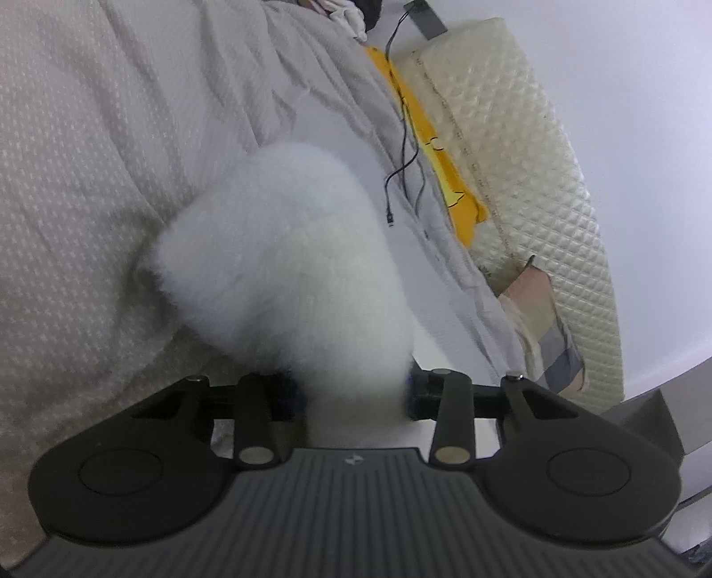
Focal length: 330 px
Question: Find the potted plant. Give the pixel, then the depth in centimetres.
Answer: I don't see the potted plant anywhere in the frame.

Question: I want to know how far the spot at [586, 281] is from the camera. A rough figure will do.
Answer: 110 cm

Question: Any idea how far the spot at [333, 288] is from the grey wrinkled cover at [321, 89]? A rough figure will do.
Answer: 46 cm

